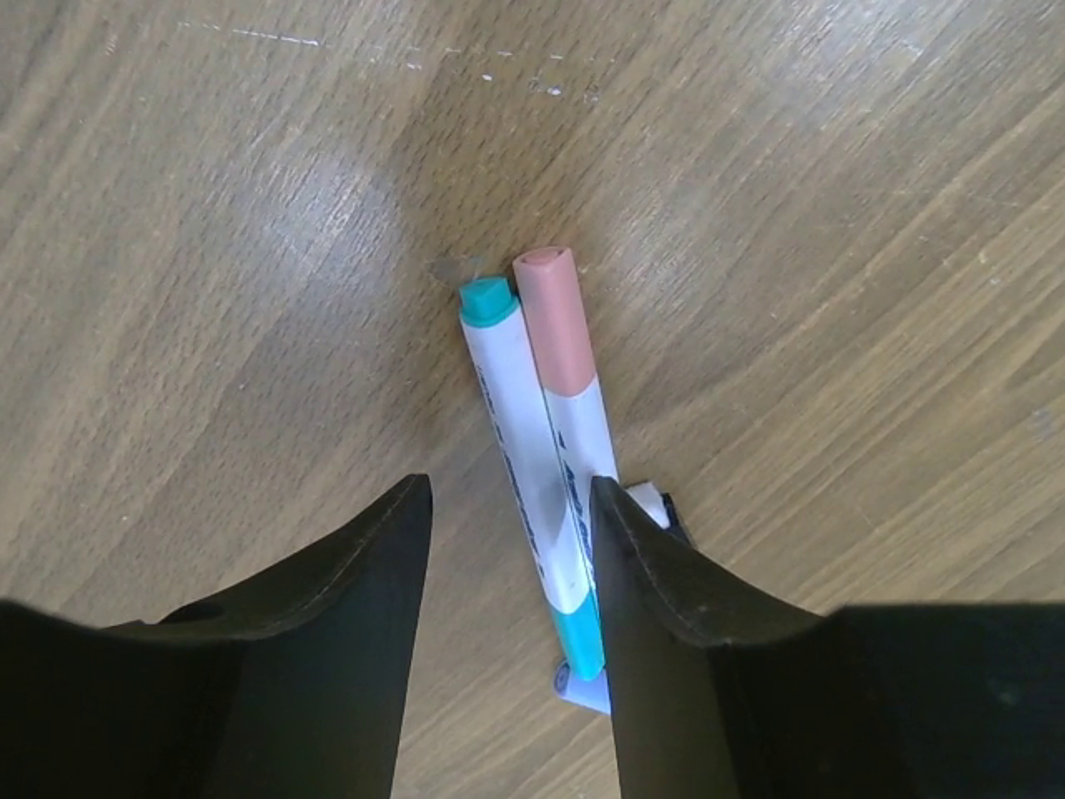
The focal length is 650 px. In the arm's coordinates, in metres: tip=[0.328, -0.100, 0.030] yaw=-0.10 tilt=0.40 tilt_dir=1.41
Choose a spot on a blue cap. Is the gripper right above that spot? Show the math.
Blue cap: pixel (490, 300)
Spot straight below the gripper: (509, 471)
Offset right in the picture ~ -0.002 m
Offset up in the picture ~ 0.044 m
Picture right, in the arm's axes = (cos(yaw), sin(yaw)) = (cos(-0.10), sin(-0.10)) = (0.995, -0.100)
Picture up, in the arm's axes = (-sin(yaw), cos(yaw)) = (0.100, 0.995)
Move = offset right * picture right + offset up * picture up = -0.002 * (0.995, -0.100) + 0.044 * (0.100, 0.995) = (0.002, 0.044) m
New position = tip + move = (0.328, -0.100) + (0.002, 0.044) = (0.330, -0.056) m
Distance to move = sqrt(0.002**2 + 0.044**2) = 0.044 m
Lined up (within 0.02 m)? 0.044 >= 0.02, so no
